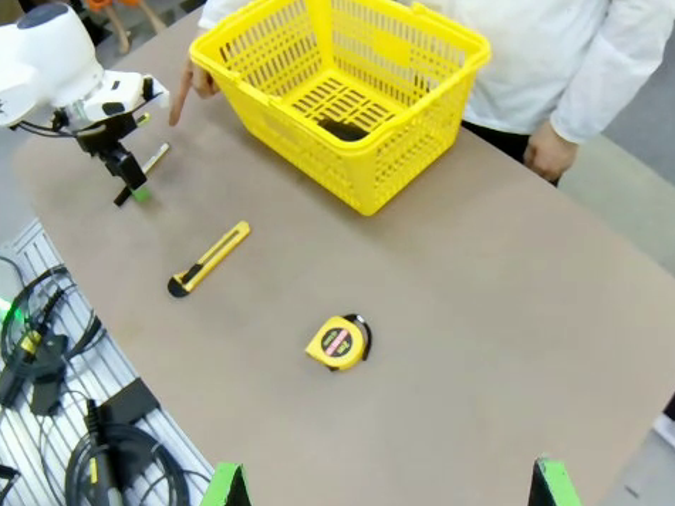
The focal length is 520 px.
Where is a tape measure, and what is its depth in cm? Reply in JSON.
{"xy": [343, 343], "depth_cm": 61.1}
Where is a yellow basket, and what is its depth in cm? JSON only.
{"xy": [323, 56], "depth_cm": 79.0}
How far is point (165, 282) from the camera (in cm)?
68.8
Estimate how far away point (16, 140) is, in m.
2.176
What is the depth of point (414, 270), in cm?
66.6
